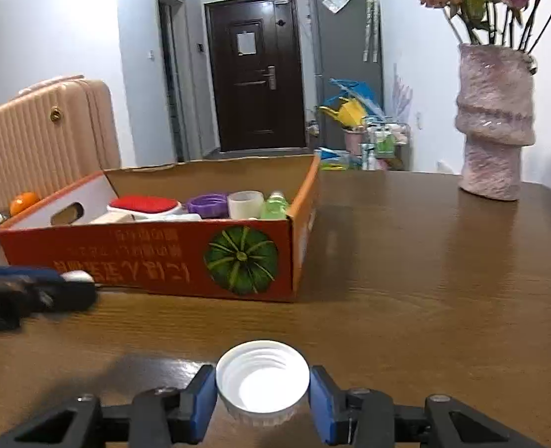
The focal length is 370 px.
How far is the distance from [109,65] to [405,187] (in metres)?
2.775

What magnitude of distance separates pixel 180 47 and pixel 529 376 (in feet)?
14.581

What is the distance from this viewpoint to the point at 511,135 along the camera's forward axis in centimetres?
45.6

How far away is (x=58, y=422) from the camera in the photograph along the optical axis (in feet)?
0.236

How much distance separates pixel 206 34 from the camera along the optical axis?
4.452 metres

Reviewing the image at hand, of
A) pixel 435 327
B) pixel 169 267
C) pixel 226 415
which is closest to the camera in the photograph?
pixel 226 415

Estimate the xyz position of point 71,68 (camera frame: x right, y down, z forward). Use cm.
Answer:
(-165.6, -137.1, 255.4)

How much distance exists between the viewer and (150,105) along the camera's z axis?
123.23 inches

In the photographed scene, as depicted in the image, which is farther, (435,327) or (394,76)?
(394,76)

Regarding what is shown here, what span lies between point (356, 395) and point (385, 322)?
17.0 centimetres

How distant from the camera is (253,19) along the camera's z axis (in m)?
4.314

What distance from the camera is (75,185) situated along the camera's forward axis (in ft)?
1.514

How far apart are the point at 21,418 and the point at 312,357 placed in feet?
0.666

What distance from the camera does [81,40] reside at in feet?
8.064

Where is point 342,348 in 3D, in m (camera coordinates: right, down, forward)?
(0.045, 0.082, 0.234)

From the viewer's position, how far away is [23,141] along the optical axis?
1.907ft

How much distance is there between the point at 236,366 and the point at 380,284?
0.647 feet

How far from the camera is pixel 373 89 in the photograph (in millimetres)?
2890

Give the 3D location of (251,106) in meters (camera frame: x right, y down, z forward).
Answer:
(-0.304, -1.584, 4.767)

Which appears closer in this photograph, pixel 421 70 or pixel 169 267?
pixel 169 267

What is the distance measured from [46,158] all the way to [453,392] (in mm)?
708

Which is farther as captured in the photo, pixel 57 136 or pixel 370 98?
pixel 370 98

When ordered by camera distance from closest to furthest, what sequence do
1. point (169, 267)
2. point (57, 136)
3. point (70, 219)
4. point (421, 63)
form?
point (169, 267) → point (70, 219) → point (57, 136) → point (421, 63)
